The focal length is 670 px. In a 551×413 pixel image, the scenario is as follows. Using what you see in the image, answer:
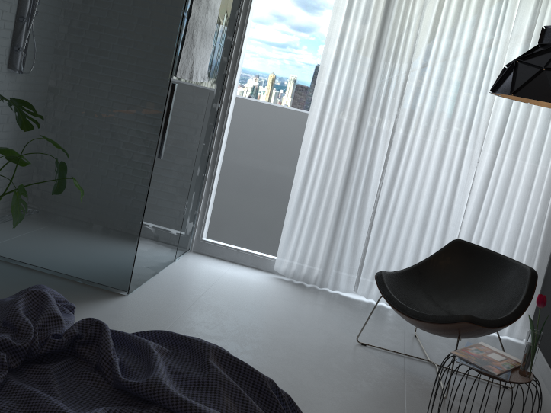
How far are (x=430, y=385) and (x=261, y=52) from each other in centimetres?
260

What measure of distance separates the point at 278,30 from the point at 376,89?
0.85 metres

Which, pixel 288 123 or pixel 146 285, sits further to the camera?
pixel 288 123

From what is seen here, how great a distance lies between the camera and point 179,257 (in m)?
4.90

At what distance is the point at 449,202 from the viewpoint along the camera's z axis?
467cm

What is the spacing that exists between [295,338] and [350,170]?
4.52ft

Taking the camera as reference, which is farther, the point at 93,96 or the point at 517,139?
the point at 517,139

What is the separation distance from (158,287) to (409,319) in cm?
156

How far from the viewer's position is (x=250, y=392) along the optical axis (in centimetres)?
195

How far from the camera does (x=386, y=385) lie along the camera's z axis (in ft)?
11.7

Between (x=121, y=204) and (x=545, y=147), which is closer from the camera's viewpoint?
(x=121, y=204)

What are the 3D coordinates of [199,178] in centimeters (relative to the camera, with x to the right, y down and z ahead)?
(-55, -20, 490)

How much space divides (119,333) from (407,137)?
10.1 ft

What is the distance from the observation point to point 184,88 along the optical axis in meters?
4.02

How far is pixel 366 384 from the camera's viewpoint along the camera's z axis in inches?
139

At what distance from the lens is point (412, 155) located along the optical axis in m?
4.72

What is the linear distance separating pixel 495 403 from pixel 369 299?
140cm

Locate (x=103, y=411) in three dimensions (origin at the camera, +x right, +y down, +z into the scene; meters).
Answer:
(-0.41, 0.49, 1.65)

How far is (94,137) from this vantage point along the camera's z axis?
3892 millimetres

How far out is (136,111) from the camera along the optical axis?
3822 mm

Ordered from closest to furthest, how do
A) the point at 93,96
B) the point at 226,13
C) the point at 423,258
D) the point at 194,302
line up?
the point at 93,96 < the point at 194,302 < the point at 226,13 < the point at 423,258

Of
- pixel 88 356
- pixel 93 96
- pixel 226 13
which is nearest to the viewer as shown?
pixel 88 356

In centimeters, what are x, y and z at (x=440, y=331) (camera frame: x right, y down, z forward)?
(87, 66, 360)
